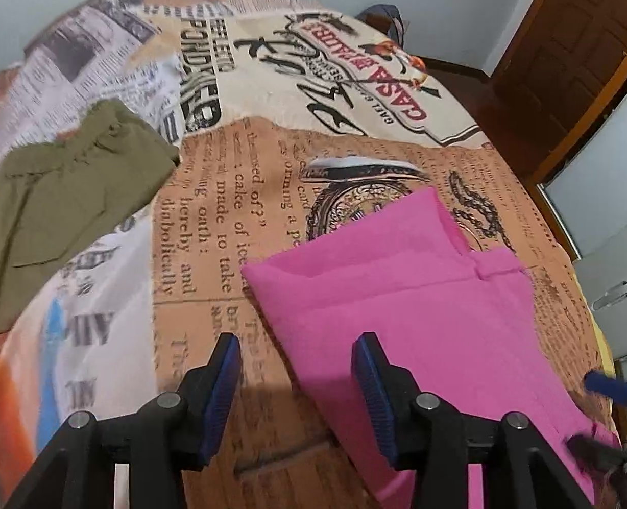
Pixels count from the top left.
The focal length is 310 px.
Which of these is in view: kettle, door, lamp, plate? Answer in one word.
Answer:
Door
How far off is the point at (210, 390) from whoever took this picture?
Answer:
8.1 cm
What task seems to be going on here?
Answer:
Handling or folding clothes on a bed
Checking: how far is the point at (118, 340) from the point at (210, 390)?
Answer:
8.3 cm
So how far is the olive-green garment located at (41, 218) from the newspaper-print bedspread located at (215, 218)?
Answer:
20.2 cm
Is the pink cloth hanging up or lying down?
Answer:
The pink cloth is lying down on the printed bedspread.
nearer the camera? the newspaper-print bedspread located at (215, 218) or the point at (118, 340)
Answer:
the point at (118, 340)
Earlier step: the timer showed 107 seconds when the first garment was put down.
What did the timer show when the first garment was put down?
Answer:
The timer showed 107 seconds.
